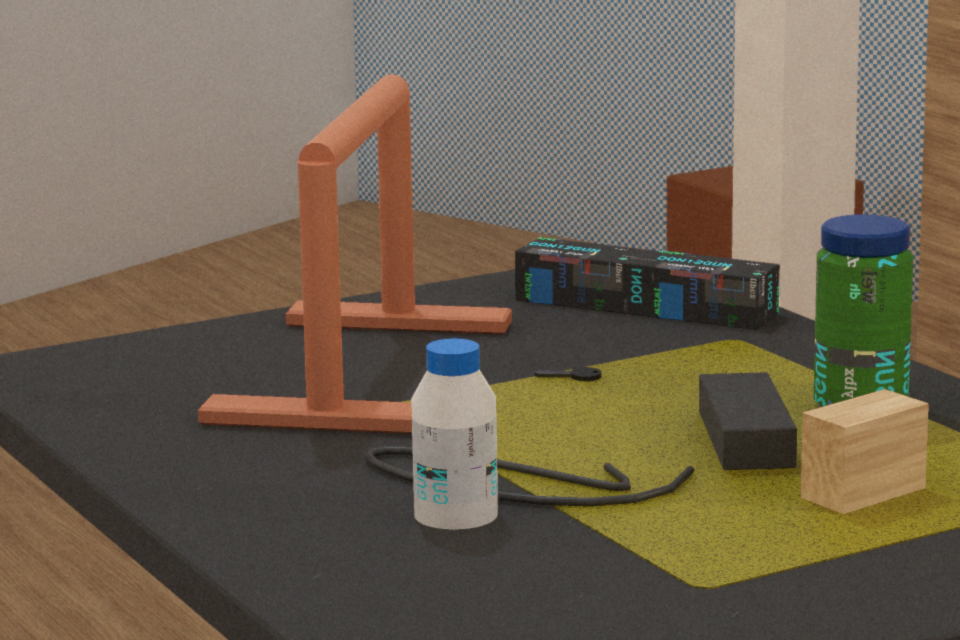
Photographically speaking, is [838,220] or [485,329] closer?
[838,220]

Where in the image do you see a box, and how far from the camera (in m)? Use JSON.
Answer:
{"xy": [648, 283], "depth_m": 1.840}

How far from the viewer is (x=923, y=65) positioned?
5022 millimetres

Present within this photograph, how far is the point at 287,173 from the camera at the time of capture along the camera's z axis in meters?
5.858

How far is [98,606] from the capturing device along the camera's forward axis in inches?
145.75

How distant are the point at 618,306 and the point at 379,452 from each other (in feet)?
1.143

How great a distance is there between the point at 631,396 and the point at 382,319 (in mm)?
232

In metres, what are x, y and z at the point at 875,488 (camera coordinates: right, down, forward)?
(0.228, 0.097, 1.468)

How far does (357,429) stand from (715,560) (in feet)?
0.999

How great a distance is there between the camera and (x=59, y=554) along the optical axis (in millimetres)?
3901

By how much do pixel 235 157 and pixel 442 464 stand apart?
4.335 metres

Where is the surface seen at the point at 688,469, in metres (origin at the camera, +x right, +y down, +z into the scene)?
(0.124, 0.089, 1.517)

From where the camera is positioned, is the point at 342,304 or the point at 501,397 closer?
the point at 501,397

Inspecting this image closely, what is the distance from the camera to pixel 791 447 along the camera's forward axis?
152.6 cm

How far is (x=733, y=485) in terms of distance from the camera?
4.934ft

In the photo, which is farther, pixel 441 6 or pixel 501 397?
pixel 441 6

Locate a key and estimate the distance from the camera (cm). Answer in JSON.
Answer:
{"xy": [573, 374], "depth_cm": 170.4}

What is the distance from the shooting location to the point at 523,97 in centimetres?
567.9

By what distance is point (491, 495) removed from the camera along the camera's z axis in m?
1.452
